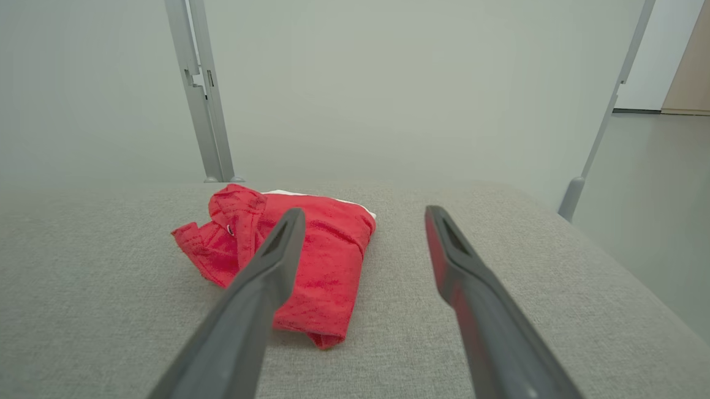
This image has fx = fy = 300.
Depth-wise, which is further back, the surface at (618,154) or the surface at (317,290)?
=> the surface at (618,154)
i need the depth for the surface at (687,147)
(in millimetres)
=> 2532 mm
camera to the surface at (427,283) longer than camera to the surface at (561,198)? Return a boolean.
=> false
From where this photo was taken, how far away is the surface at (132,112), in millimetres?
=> 696 mm
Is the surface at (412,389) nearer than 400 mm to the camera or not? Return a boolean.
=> true
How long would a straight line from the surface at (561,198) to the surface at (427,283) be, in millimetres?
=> 827 mm
